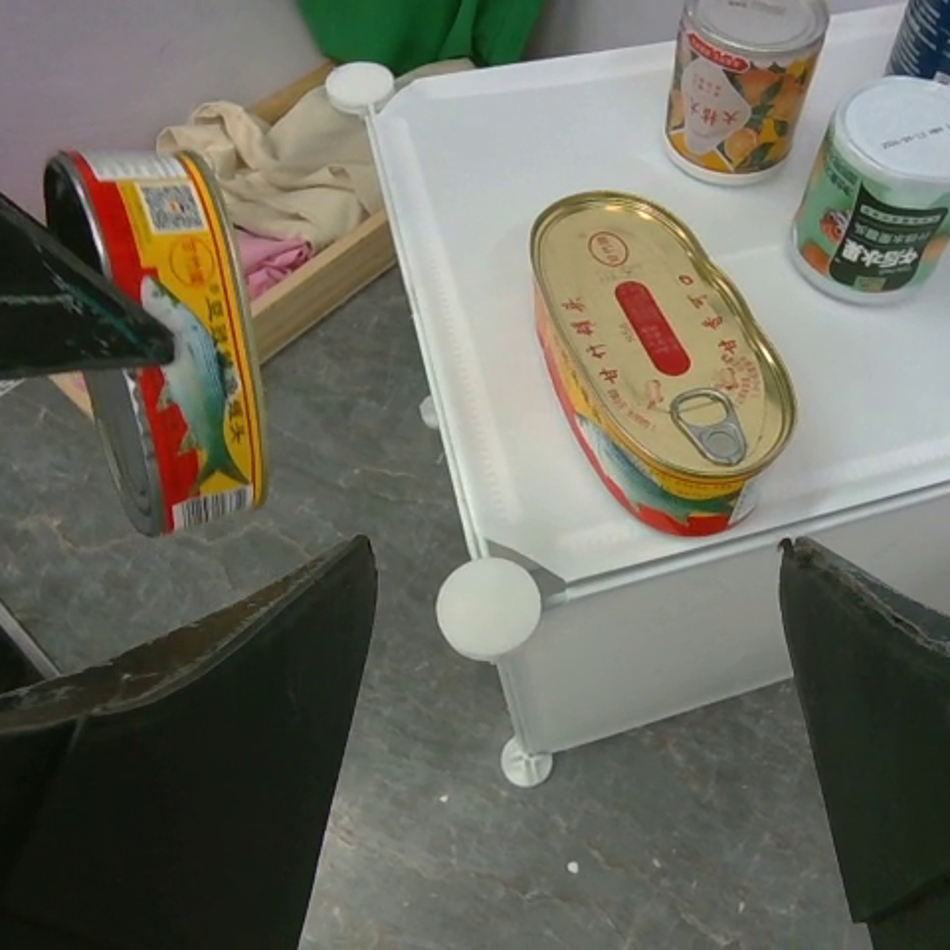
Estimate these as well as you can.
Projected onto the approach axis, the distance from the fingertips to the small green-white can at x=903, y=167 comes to 19.5 centimeters.
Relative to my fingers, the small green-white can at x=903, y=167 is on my right.
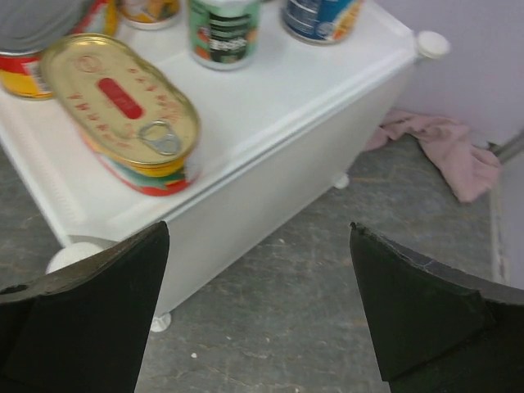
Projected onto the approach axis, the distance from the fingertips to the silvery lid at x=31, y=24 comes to 17.9 centimeters.
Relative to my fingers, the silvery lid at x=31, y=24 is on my left.
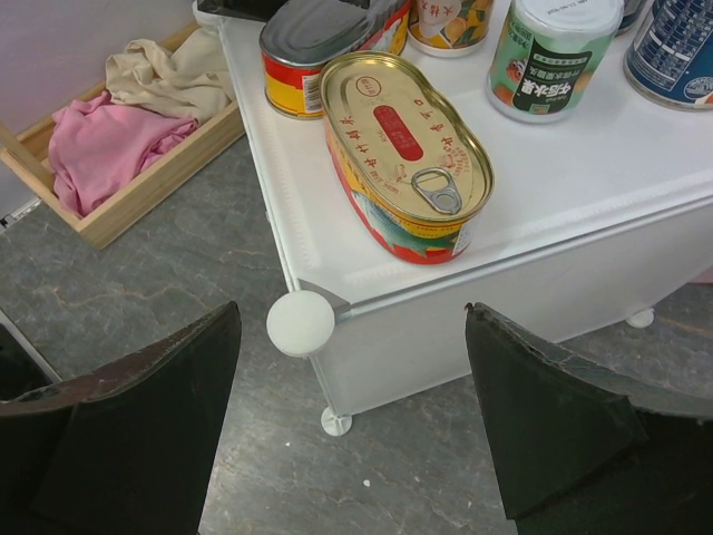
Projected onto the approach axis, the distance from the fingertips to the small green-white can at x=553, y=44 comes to 18.3 centimeters.
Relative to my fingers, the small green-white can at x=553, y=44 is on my right.
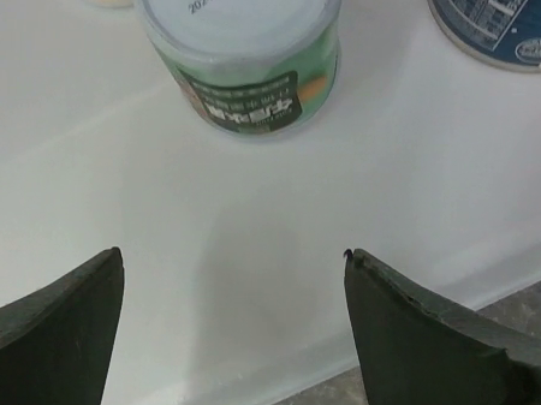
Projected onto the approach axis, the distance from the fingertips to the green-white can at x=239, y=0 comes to 5.3 centimeters.
